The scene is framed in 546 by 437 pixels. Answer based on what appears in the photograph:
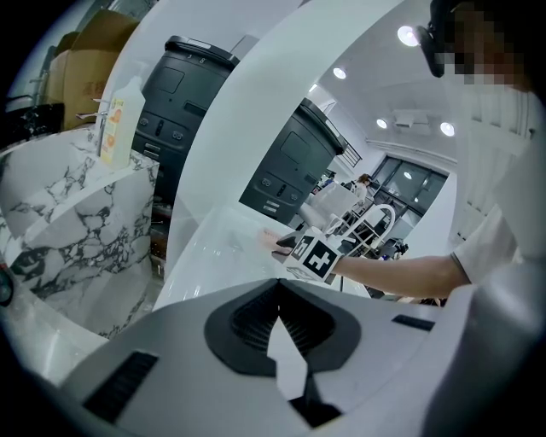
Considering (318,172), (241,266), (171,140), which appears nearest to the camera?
(241,266)

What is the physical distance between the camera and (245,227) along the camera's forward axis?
0.390 m

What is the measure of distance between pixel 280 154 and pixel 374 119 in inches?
256.71

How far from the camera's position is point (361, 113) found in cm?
403.8

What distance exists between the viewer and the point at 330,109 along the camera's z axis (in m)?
4.405

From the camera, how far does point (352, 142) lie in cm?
524.5

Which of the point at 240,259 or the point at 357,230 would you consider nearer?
the point at 240,259

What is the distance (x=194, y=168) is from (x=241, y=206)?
0.653ft

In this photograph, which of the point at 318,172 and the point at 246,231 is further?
the point at 318,172

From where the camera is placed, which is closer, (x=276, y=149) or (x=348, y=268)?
(x=348, y=268)

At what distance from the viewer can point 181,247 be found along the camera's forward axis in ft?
1.661

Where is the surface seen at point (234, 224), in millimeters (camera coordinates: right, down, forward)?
(-121, 21, 370)

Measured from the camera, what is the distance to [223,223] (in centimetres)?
33.7

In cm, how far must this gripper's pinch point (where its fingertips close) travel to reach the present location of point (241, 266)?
21.9

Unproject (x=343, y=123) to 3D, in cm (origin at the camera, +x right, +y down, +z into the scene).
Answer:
(315.0, -433.9, 479.0)

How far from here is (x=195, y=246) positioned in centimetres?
22.1

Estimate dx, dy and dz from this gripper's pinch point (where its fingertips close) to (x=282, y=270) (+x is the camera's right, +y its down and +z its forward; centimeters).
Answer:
(1.5, 10.6, 26.1)

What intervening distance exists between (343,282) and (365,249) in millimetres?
2793

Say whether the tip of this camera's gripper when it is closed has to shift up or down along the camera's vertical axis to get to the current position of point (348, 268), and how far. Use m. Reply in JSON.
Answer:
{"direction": "down", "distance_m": 0.059}

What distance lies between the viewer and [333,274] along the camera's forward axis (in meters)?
0.288

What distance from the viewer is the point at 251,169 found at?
388 millimetres

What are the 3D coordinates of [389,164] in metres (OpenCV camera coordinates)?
(5.701, -2.638, 4.935)

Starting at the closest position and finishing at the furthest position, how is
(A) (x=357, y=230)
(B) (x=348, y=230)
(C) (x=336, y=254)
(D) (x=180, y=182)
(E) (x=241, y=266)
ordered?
(C) (x=336, y=254) < (E) (x=241, y=266) < (D) (x=180, y=182) < (B) (x=348, y=230) < (A) (x=357, y=230)

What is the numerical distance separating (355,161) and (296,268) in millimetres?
8044

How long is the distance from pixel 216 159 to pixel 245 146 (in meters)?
0.097

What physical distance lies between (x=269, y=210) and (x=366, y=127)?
713.0 centimetres

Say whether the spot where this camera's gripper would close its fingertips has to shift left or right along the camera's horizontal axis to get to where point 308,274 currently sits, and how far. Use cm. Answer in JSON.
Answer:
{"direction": "right", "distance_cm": 4.9}
